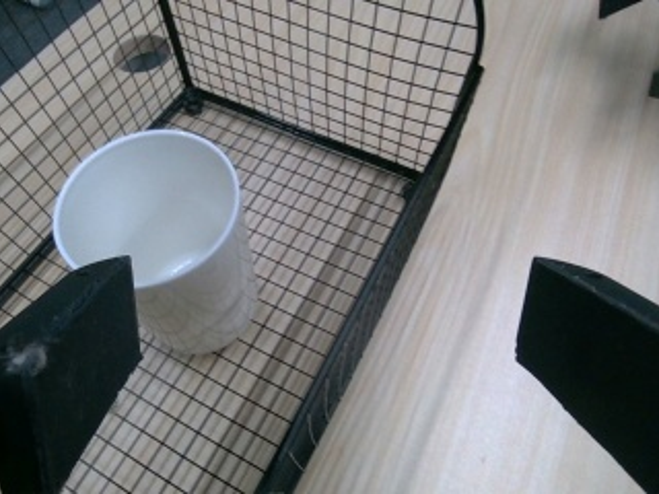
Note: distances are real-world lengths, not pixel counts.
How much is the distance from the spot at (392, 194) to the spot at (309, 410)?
19.1 cm
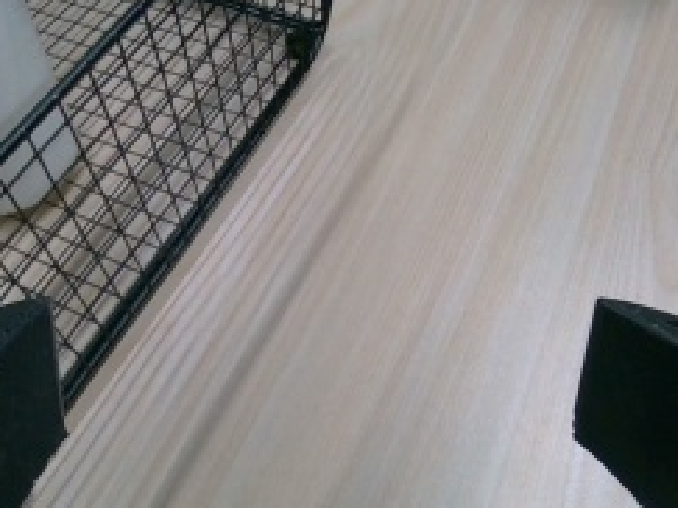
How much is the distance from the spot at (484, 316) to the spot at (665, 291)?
7.0 cm
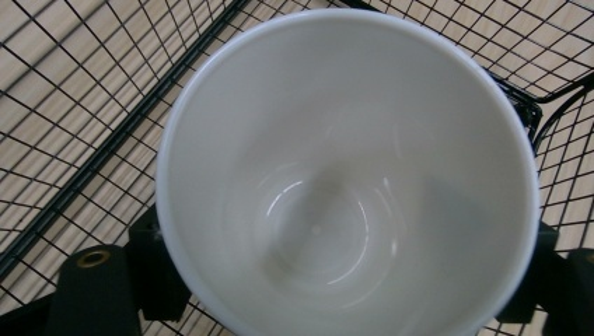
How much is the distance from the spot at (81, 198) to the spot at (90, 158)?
2.1 cm
